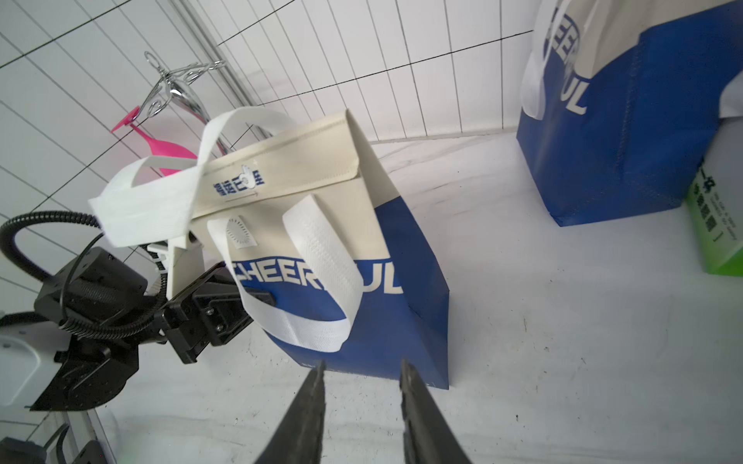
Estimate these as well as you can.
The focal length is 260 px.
Distance, please: fingertips to the white handle at x=321, y=335.

4.1 inches.

Please give the three-axis offset from the jaws to the blue bag at x=638, y=65.

Shift 8.4 inches to the right, 4.2 inches up and 6.8 inches forward.

